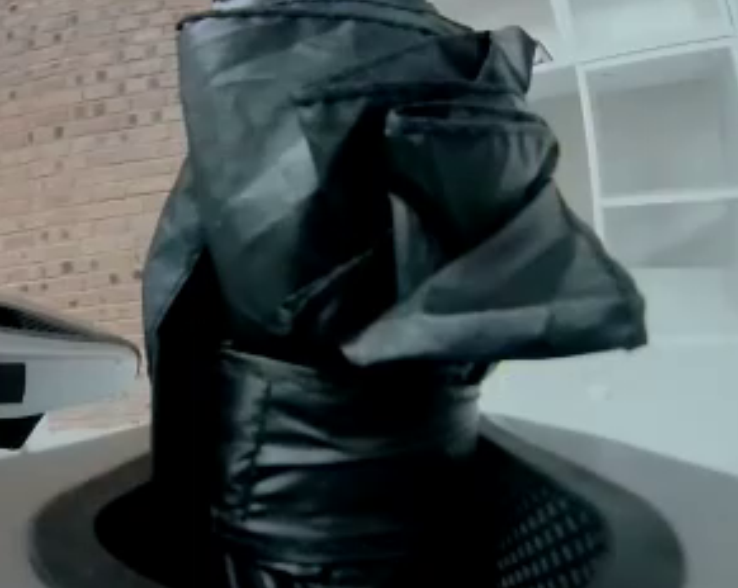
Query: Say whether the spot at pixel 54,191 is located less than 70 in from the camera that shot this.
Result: Yes.
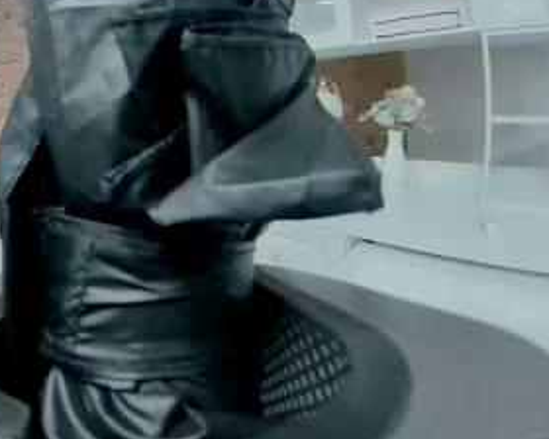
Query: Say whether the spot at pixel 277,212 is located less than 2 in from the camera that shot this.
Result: No.
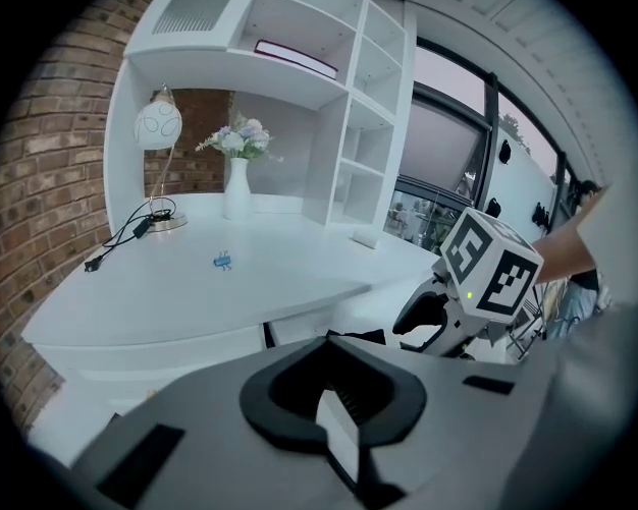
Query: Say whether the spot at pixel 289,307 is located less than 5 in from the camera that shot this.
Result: No.
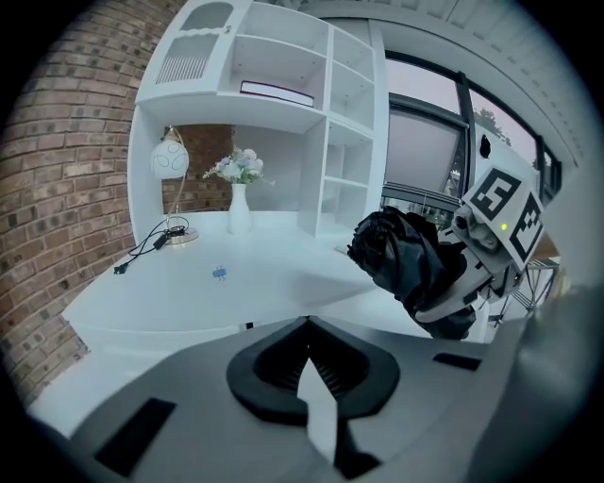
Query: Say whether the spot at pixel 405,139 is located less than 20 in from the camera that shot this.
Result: No.
